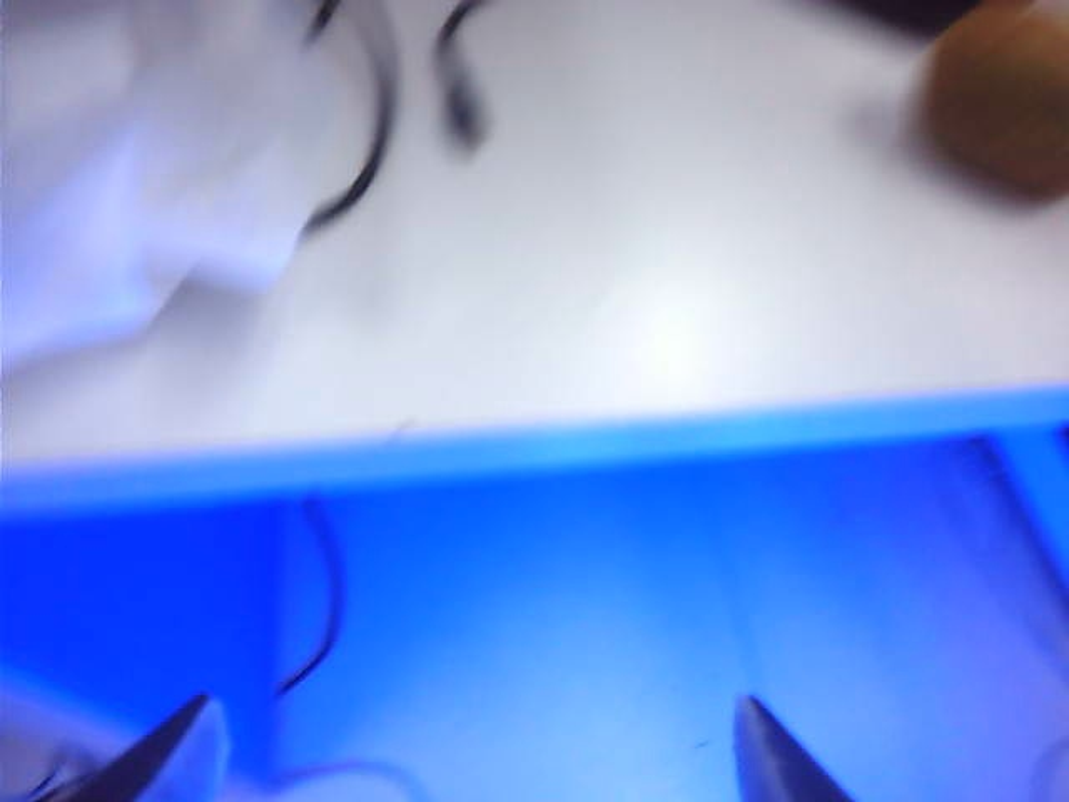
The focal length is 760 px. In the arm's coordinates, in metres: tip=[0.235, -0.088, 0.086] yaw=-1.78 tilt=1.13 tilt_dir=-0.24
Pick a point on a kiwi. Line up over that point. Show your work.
Kiwi: at (999, 92)
Where the gripper would land: (476, 799)
Gap right in the picture: about 0.154 m
Gap up in the picture: about 0.202 m
Picture right, in the arm's axes = (cos(yaw), sin(yaw)) = (cos(-1.78), sin(-1.78)) = (-0.208, -0.978)
Picture up, in the arm's axes = (-sin(yaw), cos(yaw)) = (0.978, -0.208)
Move = gap right * picture right + gap up * picture up = 0.154 * (-0.208, -0.978) + 0.202 * (0.978, -0.208) = (0.166, -0.193) m
Target = tip + move = (0.235, -0.088) + (0.166, -0.193) = (0.401, -0.281) m
Length of the move = sqrt(0.166^2 + (-0.193)^2) = 0.255 m
Lined up to begin with (within 0.02 m)? 0.255 >= 0.02, so no
